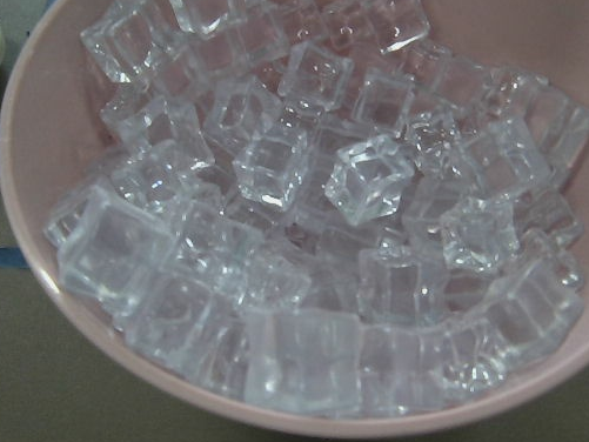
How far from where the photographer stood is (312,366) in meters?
0.137

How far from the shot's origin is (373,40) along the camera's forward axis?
0.239 m

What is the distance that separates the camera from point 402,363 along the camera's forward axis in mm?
143

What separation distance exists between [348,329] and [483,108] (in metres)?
0.126

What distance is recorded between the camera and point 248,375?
0.135 metres

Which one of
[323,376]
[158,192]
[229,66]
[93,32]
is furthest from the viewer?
[229,66]

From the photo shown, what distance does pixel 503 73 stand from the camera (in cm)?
22.1

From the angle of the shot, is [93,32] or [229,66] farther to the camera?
[229,66]

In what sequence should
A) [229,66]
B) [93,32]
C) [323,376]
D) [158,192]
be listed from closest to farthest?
1. [323,376]
2. [158,192]
3. [93,32]
4. [229,66]

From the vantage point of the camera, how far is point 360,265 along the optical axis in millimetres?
189

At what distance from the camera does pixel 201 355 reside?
0.140 meters

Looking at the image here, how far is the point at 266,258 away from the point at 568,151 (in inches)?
4.72

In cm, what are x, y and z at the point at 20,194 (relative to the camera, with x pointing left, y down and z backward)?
(7.5, -0.7, -15.0)

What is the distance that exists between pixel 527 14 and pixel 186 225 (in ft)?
0.508

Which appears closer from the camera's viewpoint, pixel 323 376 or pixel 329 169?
pixel 323 376

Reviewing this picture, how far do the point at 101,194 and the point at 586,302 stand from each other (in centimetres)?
14.0

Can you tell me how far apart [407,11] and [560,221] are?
0.110 m

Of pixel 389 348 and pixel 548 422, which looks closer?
pixel 389 348

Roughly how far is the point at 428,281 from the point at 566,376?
62 millimetres

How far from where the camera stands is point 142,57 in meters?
0.204

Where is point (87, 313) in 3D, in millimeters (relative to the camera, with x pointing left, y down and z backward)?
(50, 22, -132)

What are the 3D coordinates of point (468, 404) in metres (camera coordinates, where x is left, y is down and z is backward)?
(-0.040, 0.042, -0.125)

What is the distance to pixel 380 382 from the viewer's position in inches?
5.50
